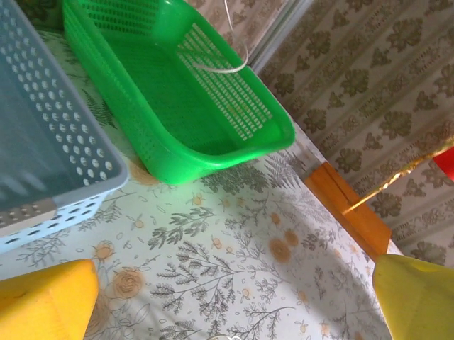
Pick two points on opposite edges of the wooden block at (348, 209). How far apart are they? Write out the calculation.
Actual size ≈ 21.0 cm
Opposite edges: (313, 171), (386, 250)
Size in the image = sqrt((386 - 313)^2 + (250 - 171)^2) = 108 px
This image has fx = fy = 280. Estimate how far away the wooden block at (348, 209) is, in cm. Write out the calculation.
Depth = focal length * actual size / size in the image = 280 * 21.0 / 108 = 54.4 cm
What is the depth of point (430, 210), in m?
0.62
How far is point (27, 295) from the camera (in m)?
0.07
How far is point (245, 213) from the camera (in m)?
0.41
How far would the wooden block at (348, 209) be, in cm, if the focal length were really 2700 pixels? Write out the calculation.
Depth = focal length * actual size / size in the image = 2700 * 21.0 / 108 = 525.0 cm
